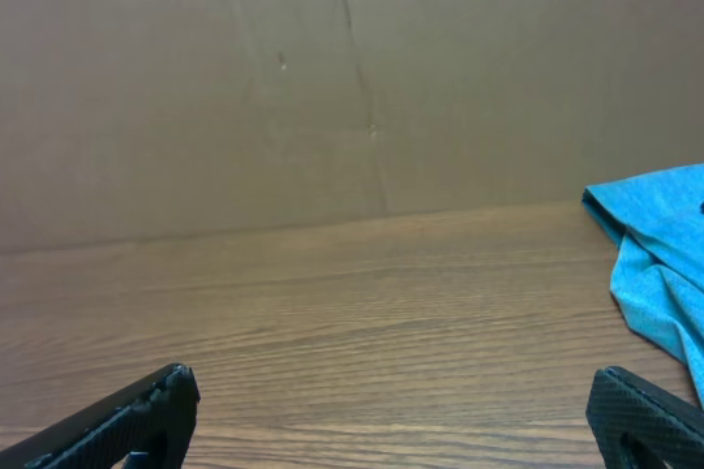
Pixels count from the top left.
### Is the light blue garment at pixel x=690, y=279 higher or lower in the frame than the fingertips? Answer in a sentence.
The light blue garment at pixel x=690, y=279 is higher in the frame.

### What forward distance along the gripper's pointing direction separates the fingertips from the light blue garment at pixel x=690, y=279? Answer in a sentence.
In the gripper's forward direction, the gap from the tips to the light blue garment at pixel x=690, y=279 measures 0.229 m.

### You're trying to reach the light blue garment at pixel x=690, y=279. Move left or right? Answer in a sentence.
With the gripper as reference, the light blue garment at pixel x=690, y=279 sits to the right.

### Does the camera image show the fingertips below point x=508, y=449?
No.

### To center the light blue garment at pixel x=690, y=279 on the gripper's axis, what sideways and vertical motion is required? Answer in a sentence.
The in-plane displacement from the gripper axis to the light blue garment at pixel x=690, y=279 amounts to 0.244 m to the right and 0.108 m down.

